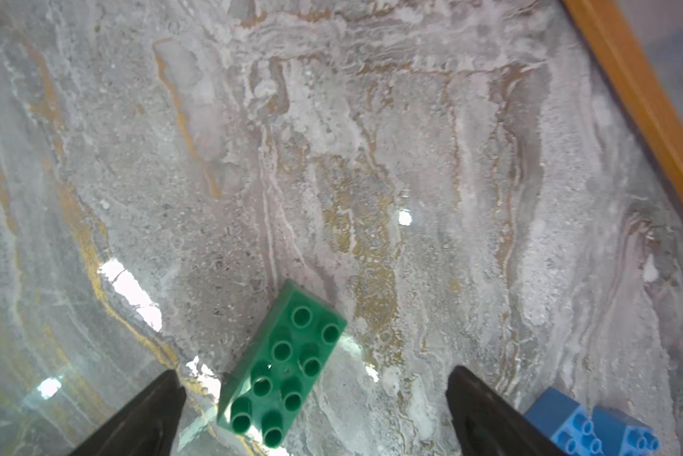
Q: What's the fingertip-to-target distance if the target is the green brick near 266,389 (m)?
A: 0.037
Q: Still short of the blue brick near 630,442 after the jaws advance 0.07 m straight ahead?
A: No
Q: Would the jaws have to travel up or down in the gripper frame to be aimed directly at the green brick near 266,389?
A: down
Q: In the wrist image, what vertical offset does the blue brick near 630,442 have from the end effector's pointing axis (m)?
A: down 0.126
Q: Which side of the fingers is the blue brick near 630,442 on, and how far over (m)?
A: right 0.221
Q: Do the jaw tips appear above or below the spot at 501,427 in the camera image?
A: Above
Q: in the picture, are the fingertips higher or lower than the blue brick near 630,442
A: Higher
